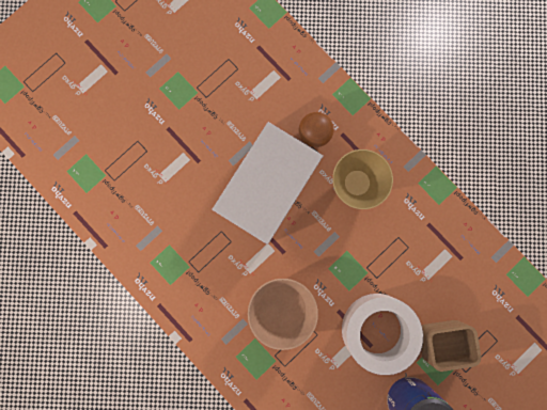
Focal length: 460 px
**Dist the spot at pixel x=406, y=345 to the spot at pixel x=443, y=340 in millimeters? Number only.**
80

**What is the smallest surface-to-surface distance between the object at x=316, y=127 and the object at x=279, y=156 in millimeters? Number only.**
6

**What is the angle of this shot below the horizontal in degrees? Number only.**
86

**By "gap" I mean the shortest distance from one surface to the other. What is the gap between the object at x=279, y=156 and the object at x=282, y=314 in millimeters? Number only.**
54

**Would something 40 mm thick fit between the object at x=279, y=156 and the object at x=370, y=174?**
no

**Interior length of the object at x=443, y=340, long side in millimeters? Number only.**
65

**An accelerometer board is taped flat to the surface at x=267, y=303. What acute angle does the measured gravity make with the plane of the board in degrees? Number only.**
90

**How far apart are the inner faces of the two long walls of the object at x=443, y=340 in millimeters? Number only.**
52

